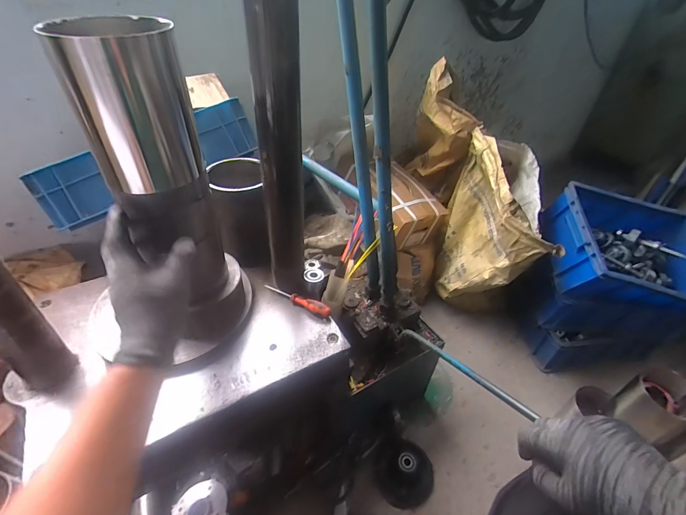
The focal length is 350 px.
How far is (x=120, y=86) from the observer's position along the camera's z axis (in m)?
0.37

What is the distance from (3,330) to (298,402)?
58.1cm

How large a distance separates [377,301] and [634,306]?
0.83 metres

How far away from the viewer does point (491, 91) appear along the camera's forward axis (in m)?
1.68

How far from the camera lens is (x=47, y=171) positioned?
67.5 centimetres

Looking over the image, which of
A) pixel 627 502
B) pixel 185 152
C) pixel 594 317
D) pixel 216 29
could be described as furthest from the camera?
pixel 594 317

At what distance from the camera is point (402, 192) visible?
46.84 inches

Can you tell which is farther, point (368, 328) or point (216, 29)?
point (216, 29)

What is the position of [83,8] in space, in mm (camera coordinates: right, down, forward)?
(-569, -546, 776)

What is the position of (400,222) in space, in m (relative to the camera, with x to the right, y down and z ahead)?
(0.182, -0.108, 1.105)

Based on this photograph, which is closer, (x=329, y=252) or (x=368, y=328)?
(x=368, y=328)

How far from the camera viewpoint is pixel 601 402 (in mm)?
899

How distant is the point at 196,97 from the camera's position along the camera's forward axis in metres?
0.78

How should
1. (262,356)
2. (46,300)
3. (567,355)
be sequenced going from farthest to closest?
(567,355), (46,300), (262,356)

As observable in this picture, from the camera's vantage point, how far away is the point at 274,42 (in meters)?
0.42

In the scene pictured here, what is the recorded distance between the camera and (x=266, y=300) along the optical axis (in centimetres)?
68.4

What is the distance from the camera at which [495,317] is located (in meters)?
1.30

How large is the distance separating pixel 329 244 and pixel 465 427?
25.29 inches

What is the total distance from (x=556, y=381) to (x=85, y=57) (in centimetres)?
135.3

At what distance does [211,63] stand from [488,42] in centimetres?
112.8

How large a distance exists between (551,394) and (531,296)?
324mm

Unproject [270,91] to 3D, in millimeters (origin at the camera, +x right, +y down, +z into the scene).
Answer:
(-94, -217, 460)

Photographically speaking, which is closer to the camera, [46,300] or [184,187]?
[184,187]
